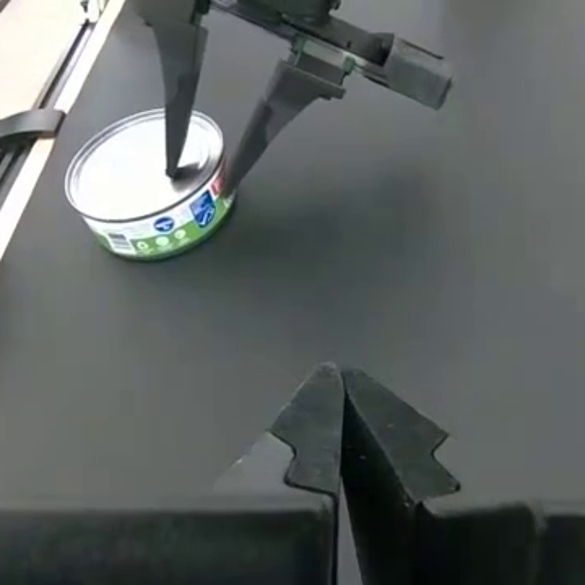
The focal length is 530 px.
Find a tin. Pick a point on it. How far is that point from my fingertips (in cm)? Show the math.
Where the fingertips would meet: at (346, 386), depth: about 10.9 cm
Tin: at (151, 216), depth: about 25.1 cm
Ahead = object depth - fingertip depth = 25.1 - 10.9 = 14.2 cm
Right of the fingertips: about -7.9 cm
Down from the fingertips: about -5.6 cm
Total distance = sqrt(ahead^2 + right^2 + down^2) = sqrt(14.2^2 + (-7.9)^2 + (-5.6)^2) = 17.2 cm
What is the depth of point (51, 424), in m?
0.228
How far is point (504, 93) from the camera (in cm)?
30.5
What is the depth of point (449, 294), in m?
0.232
